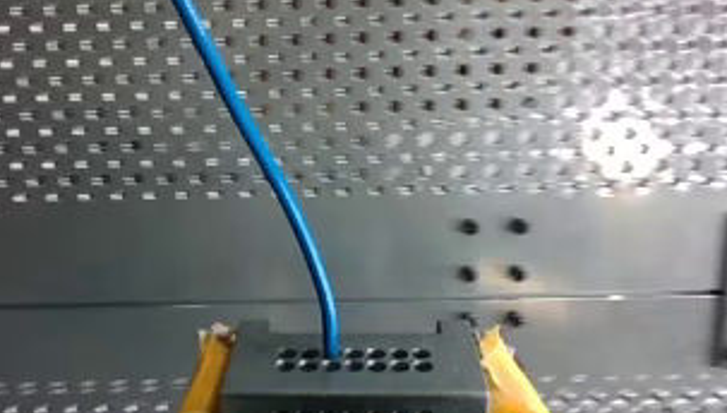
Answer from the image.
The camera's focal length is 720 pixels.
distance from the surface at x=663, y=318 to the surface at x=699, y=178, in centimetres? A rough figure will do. 9 cm
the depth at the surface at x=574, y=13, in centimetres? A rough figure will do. 43 cm
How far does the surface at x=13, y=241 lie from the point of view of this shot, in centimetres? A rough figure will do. 45 cm
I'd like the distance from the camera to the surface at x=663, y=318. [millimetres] 461 mm
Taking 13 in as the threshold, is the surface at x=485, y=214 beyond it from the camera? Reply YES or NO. YES
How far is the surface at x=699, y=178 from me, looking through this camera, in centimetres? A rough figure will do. 45 cm
